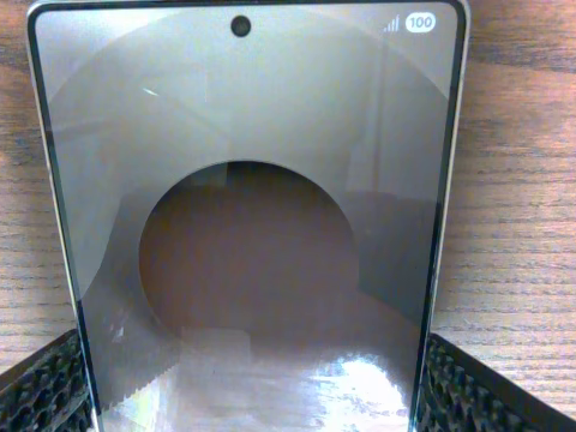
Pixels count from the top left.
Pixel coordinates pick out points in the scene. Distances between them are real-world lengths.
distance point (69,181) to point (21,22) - 3 cm
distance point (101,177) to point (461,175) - 8 cm
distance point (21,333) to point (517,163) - 12 cm
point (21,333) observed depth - 9 cm
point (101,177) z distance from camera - 8 cm
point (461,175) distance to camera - 9 cm
